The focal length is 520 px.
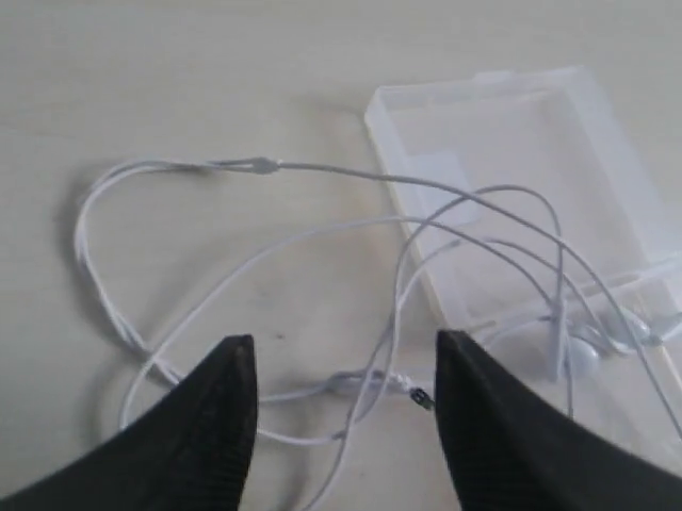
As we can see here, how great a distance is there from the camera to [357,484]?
0.16m

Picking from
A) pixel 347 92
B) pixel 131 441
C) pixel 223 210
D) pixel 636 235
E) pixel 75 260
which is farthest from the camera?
pixel 636 235

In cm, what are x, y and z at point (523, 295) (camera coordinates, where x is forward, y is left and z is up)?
(20.3, -7.1, -2.5)

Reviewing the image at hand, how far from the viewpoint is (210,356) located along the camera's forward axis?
0.10m

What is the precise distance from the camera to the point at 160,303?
160mm

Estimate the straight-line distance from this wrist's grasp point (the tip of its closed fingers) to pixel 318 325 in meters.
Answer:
0.06

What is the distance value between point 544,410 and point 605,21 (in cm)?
27.0

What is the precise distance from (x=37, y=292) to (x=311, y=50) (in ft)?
0.43

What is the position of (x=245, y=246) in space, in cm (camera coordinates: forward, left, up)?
(17.5, 3.1, -0.5)

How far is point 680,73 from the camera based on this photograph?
0.29 meters

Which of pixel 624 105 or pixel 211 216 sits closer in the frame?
pixel 211 216

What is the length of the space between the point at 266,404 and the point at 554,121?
7.07 inches

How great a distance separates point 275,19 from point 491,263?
0.13 m

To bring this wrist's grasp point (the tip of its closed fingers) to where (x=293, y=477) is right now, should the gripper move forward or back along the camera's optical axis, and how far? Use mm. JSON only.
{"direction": "forward", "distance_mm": 36}

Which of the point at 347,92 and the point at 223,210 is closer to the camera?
the point at 223,210

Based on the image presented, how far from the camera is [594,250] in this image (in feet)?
0.73

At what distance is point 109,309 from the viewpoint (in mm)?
154

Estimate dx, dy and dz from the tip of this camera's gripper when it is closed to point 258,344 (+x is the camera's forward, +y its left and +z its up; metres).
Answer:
(0.046, 0.027, -0.004)

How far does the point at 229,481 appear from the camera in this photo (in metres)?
0.10

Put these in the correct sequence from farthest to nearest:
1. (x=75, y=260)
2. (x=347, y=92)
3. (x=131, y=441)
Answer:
1. (x=347, y=92)
2. (x=75, y=260)
3. (x=131, y=441)

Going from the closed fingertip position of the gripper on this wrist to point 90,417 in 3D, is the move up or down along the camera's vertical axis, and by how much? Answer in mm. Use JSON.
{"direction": "down", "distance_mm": 19}

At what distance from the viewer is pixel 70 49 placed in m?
0.18

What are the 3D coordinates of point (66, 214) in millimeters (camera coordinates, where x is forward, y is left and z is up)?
(160, 82, 5)

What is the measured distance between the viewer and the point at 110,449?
2.88 inches

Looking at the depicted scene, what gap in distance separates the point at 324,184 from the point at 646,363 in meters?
0.15

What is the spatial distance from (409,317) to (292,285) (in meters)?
0.04
